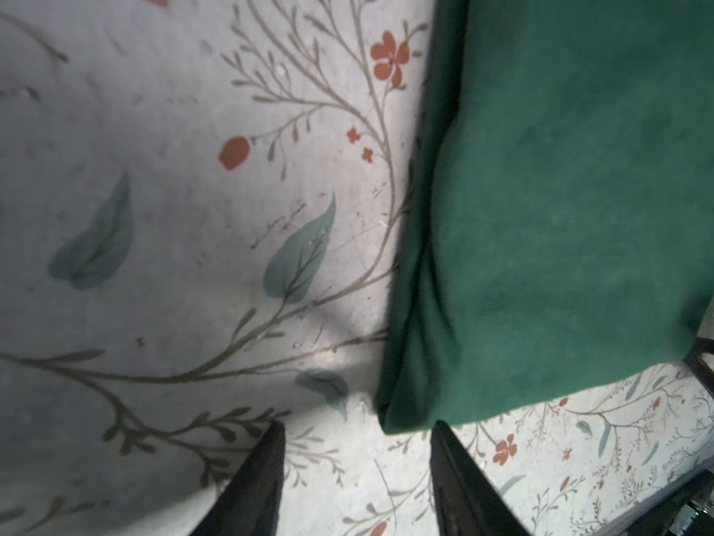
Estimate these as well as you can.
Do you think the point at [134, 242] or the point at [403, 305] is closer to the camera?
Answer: point at [134, 242]
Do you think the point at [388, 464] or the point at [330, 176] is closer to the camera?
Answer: point at [330, 176]
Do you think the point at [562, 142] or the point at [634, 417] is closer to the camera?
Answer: point at [562, 142]
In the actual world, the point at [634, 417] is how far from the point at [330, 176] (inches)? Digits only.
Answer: 11.7
